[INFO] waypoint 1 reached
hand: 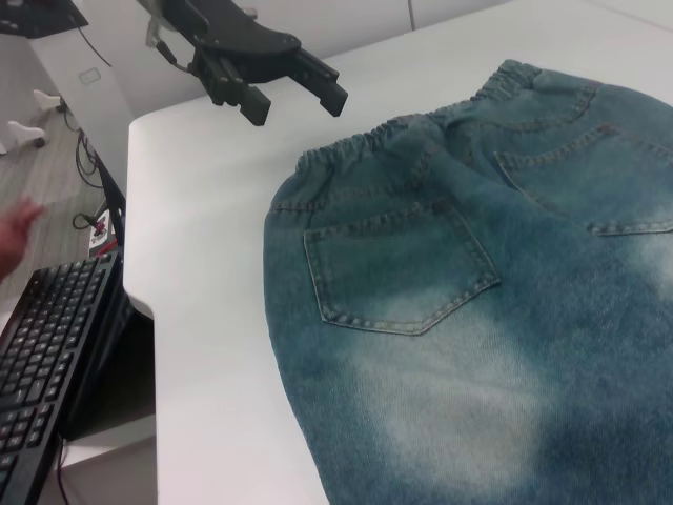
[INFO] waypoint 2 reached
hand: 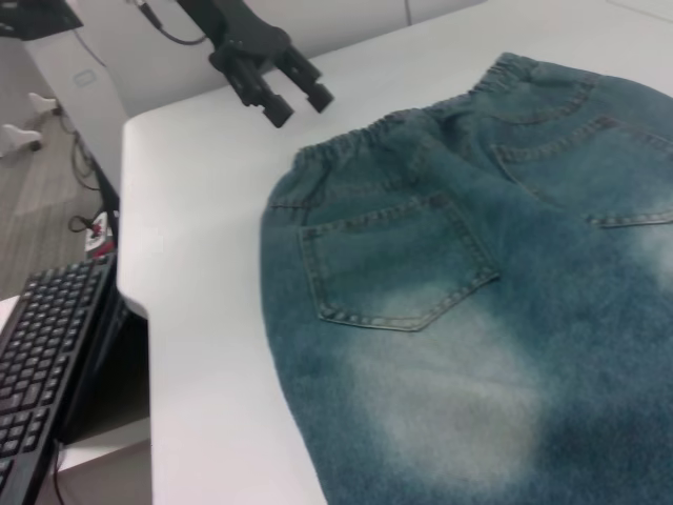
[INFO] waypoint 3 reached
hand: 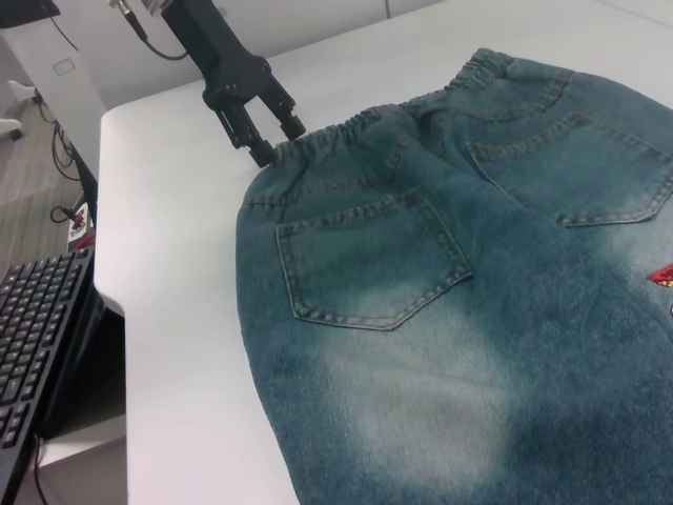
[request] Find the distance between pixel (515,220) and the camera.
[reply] roughly 16.3 inches
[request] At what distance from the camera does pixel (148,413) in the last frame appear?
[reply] roughly 15.0 inches
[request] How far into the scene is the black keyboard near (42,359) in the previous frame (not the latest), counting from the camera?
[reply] roughly 30.8 inches
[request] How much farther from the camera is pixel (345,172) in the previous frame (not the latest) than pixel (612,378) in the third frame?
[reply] 9.3 inches
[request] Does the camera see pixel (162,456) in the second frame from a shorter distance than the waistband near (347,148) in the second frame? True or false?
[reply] true
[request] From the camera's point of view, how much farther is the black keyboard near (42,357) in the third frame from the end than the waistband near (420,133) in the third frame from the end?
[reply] roughly 8.8 inches
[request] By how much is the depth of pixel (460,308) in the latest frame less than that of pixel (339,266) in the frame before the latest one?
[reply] 2.6 inches
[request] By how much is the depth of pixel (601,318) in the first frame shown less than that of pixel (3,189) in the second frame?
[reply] 91.8 inches
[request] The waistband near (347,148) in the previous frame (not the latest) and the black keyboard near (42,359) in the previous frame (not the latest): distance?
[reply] roughly 18.8 inches
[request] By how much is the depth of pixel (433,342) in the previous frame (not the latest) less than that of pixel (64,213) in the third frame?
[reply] 71.2 inches
